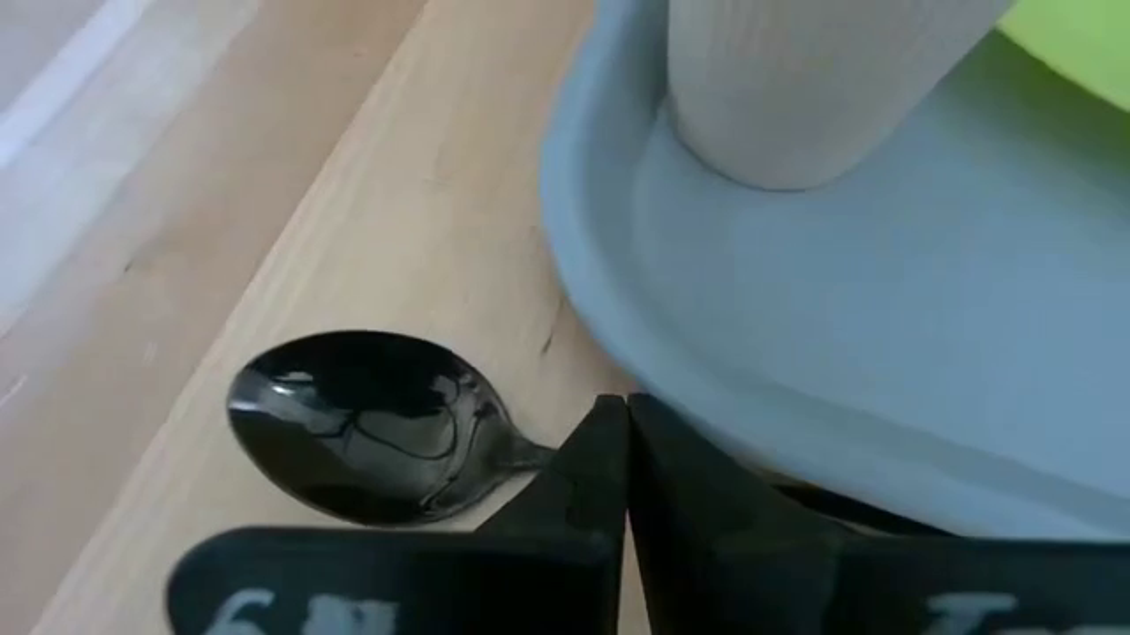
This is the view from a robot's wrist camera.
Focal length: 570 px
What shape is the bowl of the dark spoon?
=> It is a rounded oval.
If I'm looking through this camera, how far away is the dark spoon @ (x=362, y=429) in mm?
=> 112
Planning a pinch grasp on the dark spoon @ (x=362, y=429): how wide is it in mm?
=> 48
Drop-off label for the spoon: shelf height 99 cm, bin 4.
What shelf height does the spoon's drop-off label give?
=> The label gives a shelf height of 99 cm.
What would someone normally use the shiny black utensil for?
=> It is normally used for eating or stirring food.
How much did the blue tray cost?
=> Can't tell from the photo.
